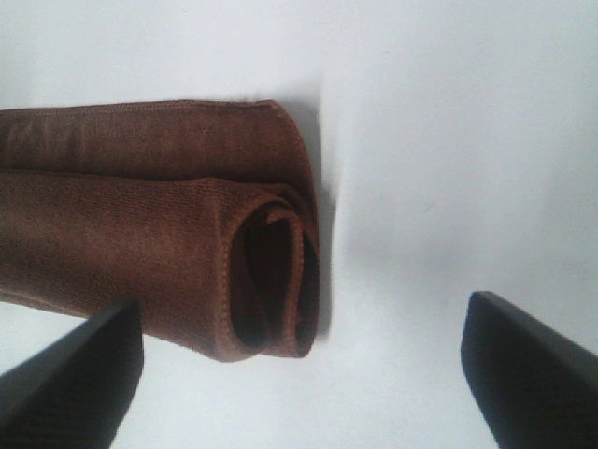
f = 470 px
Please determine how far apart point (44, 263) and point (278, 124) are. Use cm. It comes to 12.2 centimeters.
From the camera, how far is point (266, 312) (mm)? 188 millimeters.
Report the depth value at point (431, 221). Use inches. Maybe 7.2 inches.
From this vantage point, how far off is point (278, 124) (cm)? Depth: 20.0 centimeters.
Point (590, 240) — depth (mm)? About 161 millimeters from the camera.
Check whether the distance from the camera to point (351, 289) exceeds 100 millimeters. Yep
